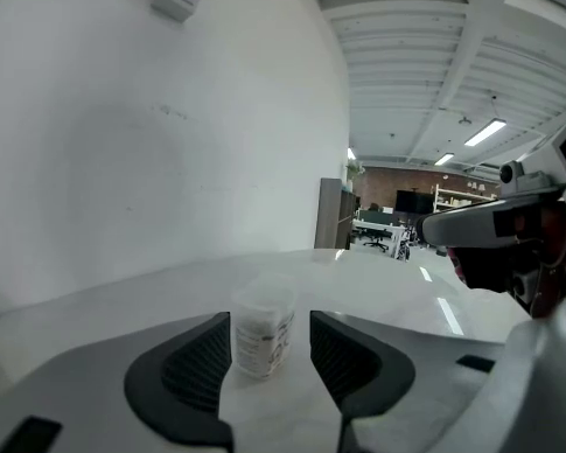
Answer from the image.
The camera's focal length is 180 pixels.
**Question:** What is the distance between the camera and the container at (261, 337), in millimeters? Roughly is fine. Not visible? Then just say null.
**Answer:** About 118 mm

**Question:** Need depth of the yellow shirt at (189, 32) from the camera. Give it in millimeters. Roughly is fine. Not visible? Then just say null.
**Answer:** null

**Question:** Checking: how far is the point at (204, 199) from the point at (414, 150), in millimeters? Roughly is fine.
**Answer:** About 5016 mm

